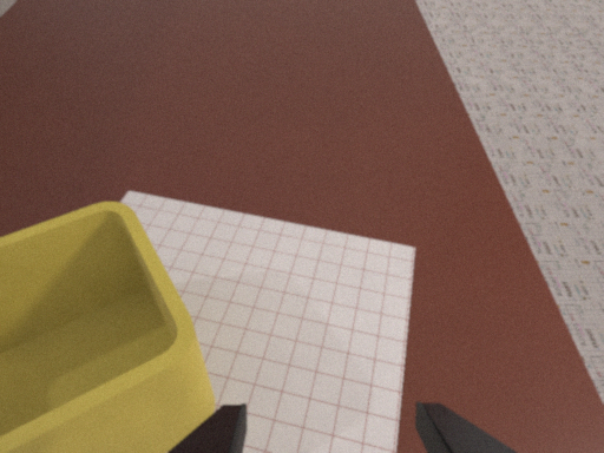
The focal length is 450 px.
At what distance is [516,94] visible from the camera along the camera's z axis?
6.441 feet

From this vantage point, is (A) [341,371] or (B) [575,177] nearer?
(A) [341,371]

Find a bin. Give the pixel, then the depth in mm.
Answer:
(92, 337), 267 mm

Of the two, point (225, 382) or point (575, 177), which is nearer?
point (225, 382)

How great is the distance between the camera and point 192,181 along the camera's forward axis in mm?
368

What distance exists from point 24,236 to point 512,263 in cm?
30.3

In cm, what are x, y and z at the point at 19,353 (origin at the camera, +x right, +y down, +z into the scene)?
(-16.3, 7.3, 25.9)

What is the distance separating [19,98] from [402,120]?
37.6cm

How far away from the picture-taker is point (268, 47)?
0.527m

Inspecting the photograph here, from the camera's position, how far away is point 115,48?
514mm

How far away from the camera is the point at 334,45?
535mm

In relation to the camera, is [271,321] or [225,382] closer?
[225,382]

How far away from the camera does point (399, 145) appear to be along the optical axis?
16.04 inches

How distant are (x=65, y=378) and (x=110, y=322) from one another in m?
0.038

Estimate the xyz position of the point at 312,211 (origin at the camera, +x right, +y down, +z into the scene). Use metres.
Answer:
(0.008, -0.011, 0.348)

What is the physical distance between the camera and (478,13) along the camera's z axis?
2.537 m

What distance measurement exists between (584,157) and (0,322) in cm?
191.0

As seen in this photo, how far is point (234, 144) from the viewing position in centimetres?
40.2
